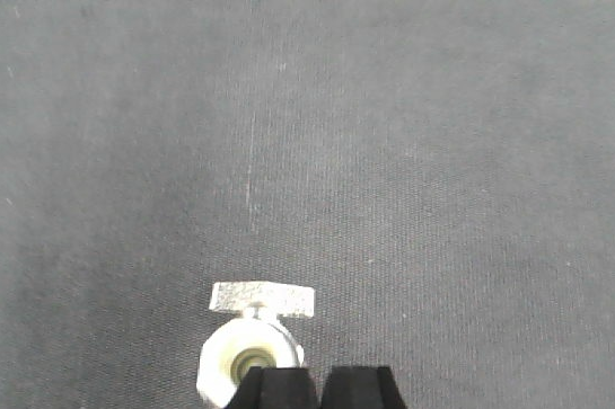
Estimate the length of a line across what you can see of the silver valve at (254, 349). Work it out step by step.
Actual size: about 3.9 cm
Edge pixels: (206, 341), (303, 358)
Size in the image = sqrt((303 - 206)^2 + (358 - 341)^2) = 98 px
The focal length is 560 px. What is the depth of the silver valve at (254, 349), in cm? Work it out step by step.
Depth = focal length * actual size / size in the image = 560 * 3.9 / 98 = 22.3 cm
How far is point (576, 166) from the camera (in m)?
0.33
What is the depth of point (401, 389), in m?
0.30
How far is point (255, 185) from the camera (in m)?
0.33
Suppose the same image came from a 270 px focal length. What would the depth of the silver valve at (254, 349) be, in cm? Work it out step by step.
Depth = focal length * actual size / size in the image = 270 * 3.9 / 98 = 10.7 cm
